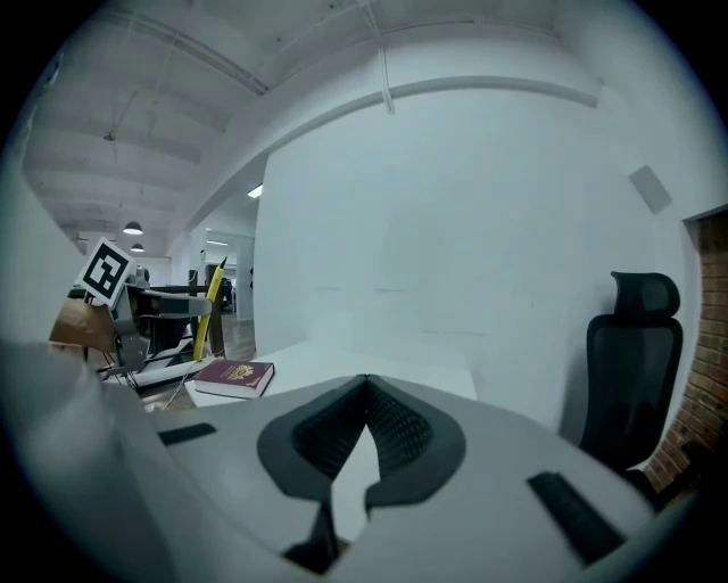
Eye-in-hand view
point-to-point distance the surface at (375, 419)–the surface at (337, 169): 106 cm
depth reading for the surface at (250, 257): 454 cm
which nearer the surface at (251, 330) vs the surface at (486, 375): The surface at (486, 375)
